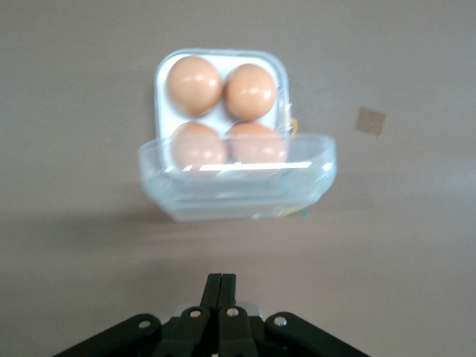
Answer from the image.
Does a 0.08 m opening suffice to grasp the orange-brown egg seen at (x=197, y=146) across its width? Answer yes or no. Yes.
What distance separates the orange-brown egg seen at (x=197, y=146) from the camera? Close to 21.8 cm.
